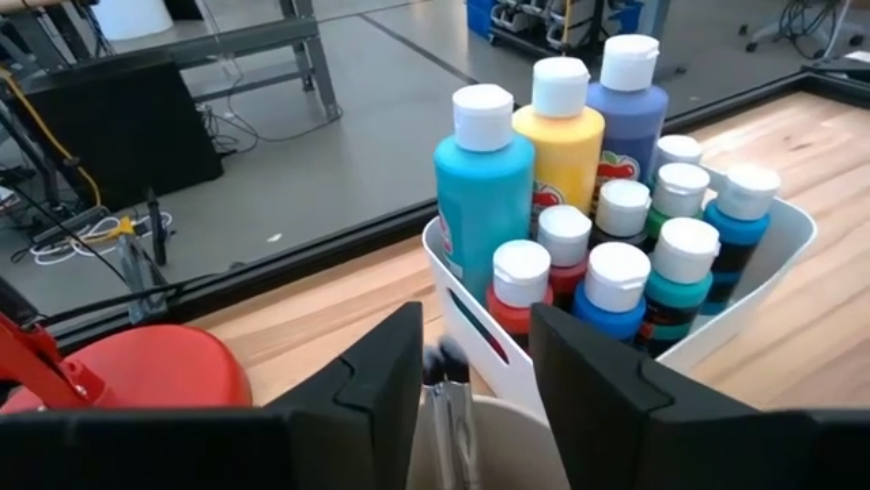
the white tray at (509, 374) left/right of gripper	Right.
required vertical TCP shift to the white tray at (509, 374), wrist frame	8.0 cm down.
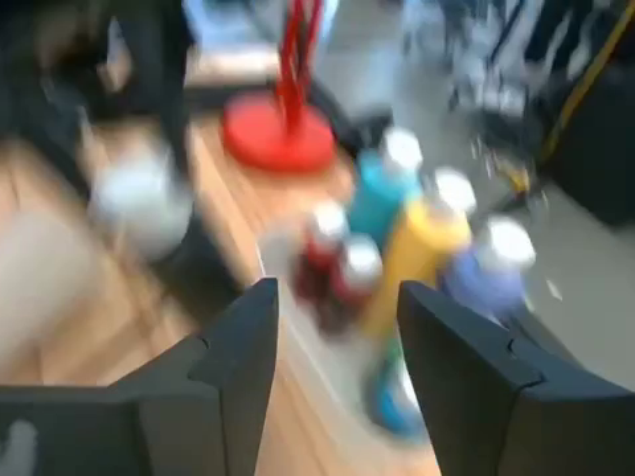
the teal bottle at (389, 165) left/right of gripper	Right.
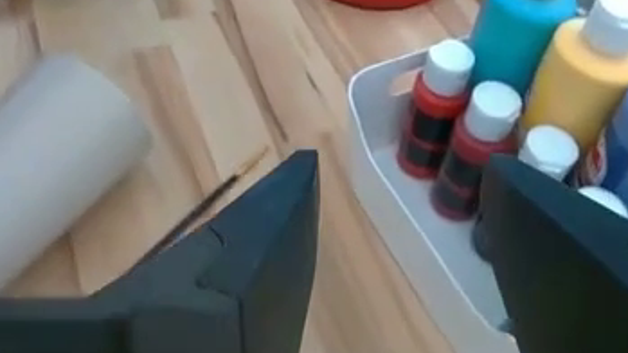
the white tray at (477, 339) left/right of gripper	Right.
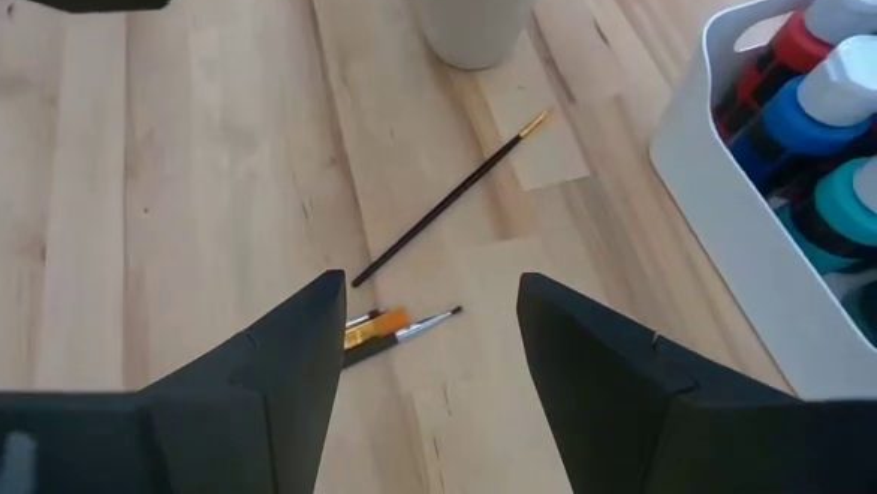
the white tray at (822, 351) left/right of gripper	Right.
